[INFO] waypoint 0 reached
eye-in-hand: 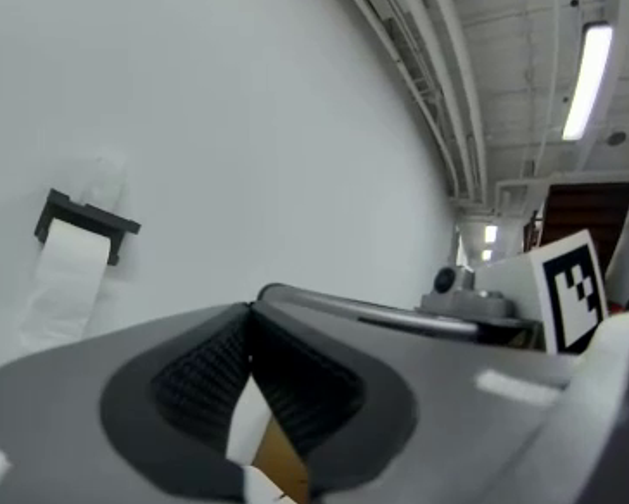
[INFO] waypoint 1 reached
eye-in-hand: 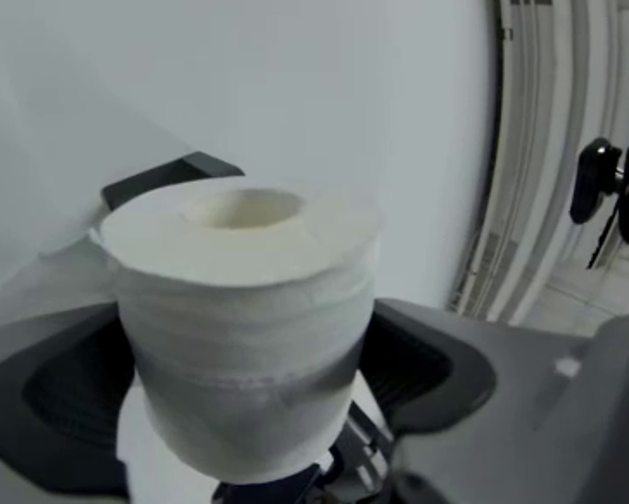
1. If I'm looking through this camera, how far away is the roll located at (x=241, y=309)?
58 mm.
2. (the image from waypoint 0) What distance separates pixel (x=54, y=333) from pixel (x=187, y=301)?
332 mm.
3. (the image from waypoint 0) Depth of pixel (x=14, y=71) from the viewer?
179 mm.
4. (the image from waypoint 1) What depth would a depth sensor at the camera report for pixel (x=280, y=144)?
274 mm.
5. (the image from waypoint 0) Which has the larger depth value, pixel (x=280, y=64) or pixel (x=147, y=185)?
Pixel (x=280, y=64).
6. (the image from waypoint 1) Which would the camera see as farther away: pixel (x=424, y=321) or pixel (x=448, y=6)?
Pixel (x=448, y=6).
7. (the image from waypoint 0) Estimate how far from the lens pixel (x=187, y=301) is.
596 mm.
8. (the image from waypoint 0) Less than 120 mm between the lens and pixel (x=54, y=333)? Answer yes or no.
No.
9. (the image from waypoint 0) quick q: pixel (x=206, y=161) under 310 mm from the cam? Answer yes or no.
No.
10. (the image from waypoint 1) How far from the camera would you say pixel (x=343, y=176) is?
382 mm.
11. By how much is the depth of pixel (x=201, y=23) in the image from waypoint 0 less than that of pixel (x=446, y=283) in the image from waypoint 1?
1015 mm.
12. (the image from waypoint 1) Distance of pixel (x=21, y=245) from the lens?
130 mm.
